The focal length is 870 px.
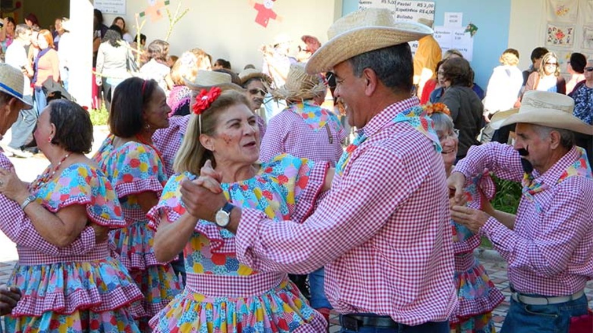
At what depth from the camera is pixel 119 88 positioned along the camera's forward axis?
5770 millimetres

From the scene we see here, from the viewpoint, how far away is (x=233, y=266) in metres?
3.81

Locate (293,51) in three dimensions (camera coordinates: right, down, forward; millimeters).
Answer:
(-49, -2173, 16297)

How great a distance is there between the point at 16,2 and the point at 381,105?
85.1ft

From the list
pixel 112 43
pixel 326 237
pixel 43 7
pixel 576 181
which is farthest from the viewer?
pixel 43 7

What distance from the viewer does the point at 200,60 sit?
977 cm

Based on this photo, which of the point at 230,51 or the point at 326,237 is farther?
the point at 230,51

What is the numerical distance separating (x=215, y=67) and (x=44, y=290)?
11.0m

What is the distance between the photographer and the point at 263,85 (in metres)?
8.18

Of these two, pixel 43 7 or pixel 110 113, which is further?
pixel 43 7

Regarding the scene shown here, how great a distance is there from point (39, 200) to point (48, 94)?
1103cm

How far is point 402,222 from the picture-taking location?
9.62ft

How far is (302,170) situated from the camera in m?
3.91

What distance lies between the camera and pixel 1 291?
423 cm

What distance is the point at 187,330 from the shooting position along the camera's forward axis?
3791 millimetres

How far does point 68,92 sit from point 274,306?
521 inches

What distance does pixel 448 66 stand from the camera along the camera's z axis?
31.8ft

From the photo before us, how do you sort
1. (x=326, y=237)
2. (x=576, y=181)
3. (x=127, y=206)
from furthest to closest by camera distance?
(x=127, y=206), (x=576, y=181), (x=326, y=237)

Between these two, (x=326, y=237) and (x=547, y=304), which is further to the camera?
(x=547, y=304)

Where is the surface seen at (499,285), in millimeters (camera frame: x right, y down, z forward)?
(1855, 1087, 7918)

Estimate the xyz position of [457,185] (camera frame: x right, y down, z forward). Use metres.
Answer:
(0.86, 0.10, 4.62)

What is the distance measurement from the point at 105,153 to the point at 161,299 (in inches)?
40.6

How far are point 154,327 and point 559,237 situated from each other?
199 cm
